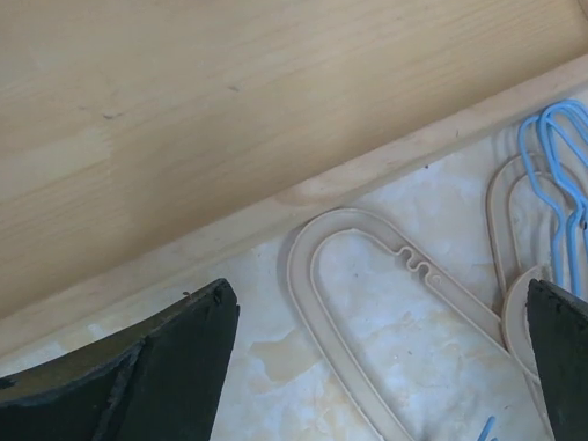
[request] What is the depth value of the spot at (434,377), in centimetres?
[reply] 30.6 cm, roughly.
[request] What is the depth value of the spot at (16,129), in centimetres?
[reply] 30.6 cm, roughly.
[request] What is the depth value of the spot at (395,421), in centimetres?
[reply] 30.1 cm, roughly.
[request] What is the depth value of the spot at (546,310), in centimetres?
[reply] 12.1 cm, roughly.
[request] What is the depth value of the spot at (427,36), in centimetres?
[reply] 33.2 cm, roughly.
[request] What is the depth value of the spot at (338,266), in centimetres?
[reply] 31.2 cm, roughly.
